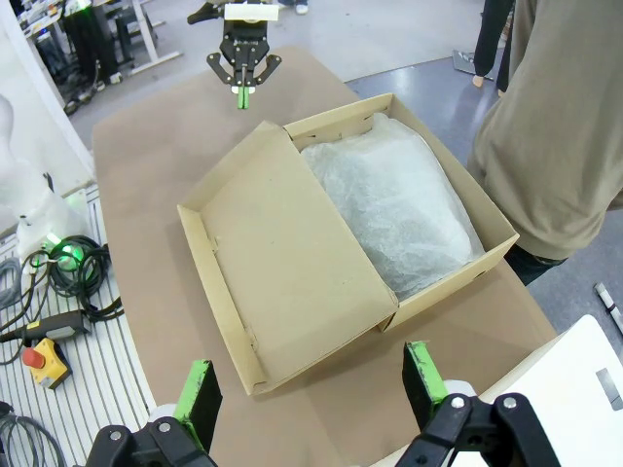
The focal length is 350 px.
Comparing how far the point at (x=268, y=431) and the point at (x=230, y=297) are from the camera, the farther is the point at (x=230, y=297).
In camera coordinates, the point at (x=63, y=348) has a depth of 57.5 centimetres.
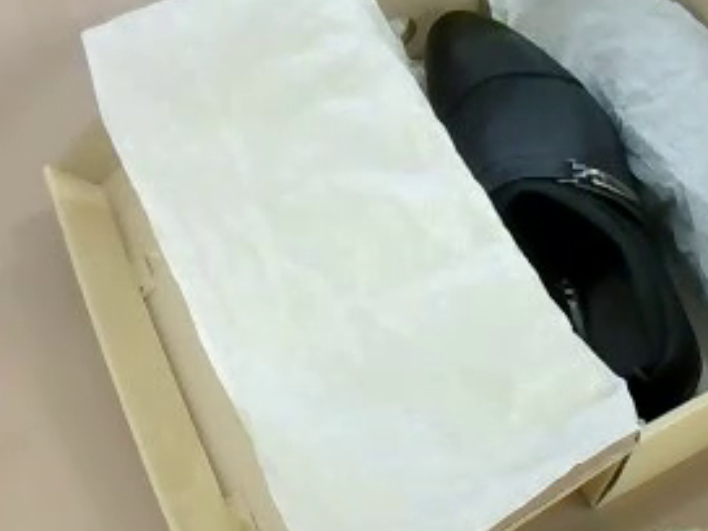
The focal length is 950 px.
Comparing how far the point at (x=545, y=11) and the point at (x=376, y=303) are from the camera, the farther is the point at (x=545, y=11).
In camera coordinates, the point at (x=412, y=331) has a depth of 39.4 centimetres.
